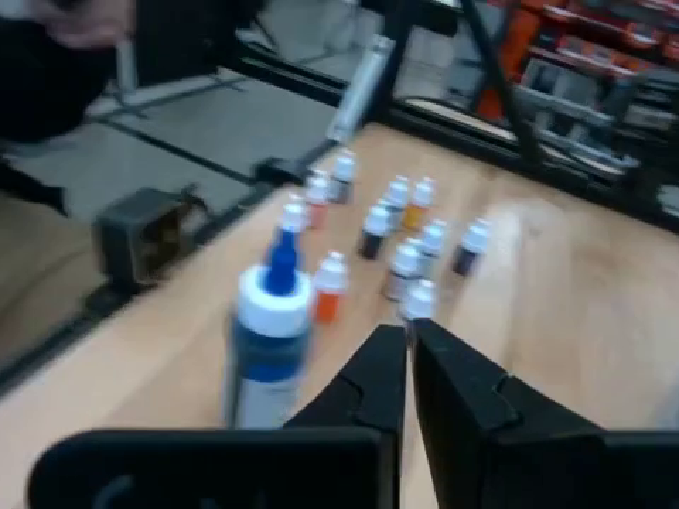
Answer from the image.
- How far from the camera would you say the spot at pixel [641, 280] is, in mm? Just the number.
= 435
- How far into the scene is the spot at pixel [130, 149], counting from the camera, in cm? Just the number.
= 215.6
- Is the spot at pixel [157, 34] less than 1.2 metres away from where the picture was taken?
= no
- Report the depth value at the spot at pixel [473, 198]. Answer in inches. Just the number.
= 19.8
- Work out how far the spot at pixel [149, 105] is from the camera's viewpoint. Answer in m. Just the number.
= 2.593
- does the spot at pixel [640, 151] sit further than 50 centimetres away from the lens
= no
